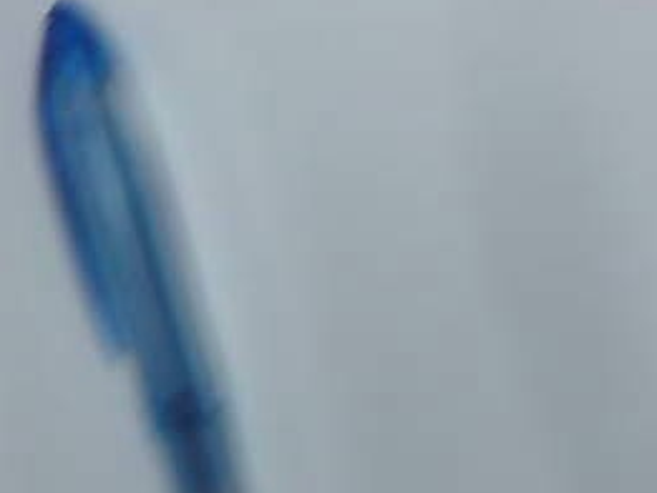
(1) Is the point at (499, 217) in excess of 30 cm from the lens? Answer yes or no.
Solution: No
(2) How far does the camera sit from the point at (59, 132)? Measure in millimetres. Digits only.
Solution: 181
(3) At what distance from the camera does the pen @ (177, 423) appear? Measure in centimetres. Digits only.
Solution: 18.4
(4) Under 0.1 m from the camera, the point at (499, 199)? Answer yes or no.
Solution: No
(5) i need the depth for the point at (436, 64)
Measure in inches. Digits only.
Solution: 7.1
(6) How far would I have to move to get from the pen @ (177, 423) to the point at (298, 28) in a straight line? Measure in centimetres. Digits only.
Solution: 6.6
